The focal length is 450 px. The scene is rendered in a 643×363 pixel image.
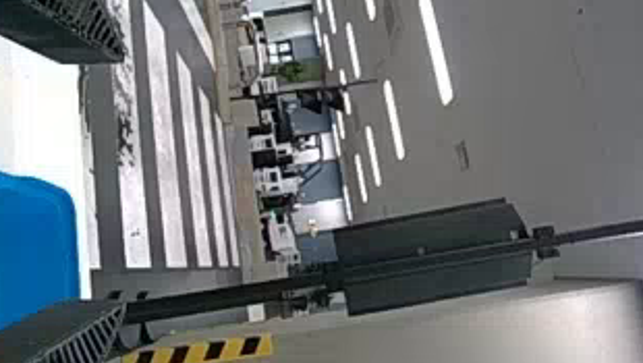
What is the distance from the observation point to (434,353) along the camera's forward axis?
2321mm

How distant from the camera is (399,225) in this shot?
1803 millimetres

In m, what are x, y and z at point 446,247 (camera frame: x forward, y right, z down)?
(1.726, 0.464, 0.248)

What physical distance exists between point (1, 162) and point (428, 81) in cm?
518.9

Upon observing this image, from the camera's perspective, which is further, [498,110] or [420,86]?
[420,86]

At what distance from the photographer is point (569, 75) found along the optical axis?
8.945ft

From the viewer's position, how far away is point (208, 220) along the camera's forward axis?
4.882 meters

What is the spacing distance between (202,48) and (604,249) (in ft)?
17.150

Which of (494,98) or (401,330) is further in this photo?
(494,98)

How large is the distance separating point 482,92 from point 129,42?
286.9 cm

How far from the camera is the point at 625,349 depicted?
2.336 metres

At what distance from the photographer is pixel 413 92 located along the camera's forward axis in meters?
5.883

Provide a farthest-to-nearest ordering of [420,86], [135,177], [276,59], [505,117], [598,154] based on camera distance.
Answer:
[276,59] → [420,86] → [505,117] → [135,177] → [598,154]

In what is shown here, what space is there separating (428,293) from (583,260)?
1629mm

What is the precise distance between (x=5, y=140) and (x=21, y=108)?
0.184 feet

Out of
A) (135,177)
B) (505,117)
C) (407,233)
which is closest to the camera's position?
(407,233)

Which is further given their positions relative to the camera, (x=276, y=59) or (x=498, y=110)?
(x=276, y=59)

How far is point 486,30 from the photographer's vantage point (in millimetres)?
3671

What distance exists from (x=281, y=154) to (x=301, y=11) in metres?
2.965

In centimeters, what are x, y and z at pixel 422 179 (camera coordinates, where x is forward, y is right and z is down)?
(613.8, 132.5, -2.9)

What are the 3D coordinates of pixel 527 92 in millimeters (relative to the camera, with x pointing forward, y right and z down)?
(3217, 1415, -617)

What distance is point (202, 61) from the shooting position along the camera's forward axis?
5954mm

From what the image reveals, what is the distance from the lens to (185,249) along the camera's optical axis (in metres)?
3.810
